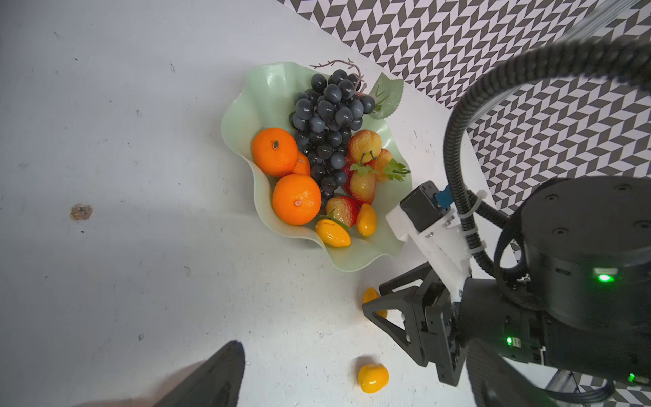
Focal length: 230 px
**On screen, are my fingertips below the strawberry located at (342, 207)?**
Yes.

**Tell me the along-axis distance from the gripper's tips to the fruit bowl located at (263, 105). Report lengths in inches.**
7.6 inches from the fingertips.

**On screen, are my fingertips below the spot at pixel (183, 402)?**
No.

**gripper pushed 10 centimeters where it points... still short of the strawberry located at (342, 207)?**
yes

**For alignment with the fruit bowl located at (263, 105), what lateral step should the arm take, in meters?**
Looks like 0.081 meters to the left.

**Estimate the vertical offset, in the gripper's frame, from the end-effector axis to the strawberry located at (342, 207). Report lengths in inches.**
Move the gripper 0.8 inches down.

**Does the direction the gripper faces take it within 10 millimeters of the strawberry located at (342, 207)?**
no

